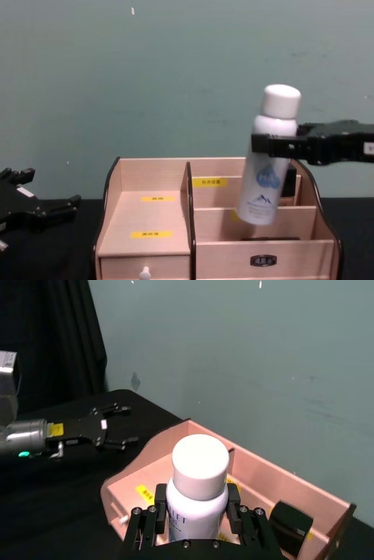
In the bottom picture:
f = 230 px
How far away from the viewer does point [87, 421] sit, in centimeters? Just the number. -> 41.1
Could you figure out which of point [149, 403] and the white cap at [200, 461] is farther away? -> point [149, 403]
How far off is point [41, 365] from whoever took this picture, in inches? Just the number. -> 36.5
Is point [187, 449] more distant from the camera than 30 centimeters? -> No
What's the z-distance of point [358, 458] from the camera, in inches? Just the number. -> 15.1
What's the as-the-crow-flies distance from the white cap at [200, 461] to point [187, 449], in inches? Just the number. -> 0.5
